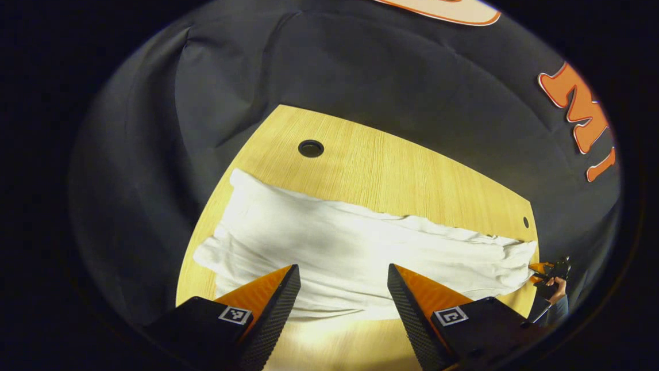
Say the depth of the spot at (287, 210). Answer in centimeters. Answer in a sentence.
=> The camera is separated from the spot at (287, 210) by 29.7 cm.
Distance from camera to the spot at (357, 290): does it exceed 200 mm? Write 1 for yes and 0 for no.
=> 1
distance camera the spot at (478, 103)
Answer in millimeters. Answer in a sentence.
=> The camera is separated from the spot at (478, 103) by 258 mm.
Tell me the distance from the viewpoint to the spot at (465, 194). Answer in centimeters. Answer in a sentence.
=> Looking through the camera, the spot at (465, 194) is about 38.5 cm away.
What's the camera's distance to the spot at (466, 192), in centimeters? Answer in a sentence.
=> In camera coordinates, the spot at (466, 192) has a depth of 38.9 cm.
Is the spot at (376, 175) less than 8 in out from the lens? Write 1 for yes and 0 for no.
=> 0
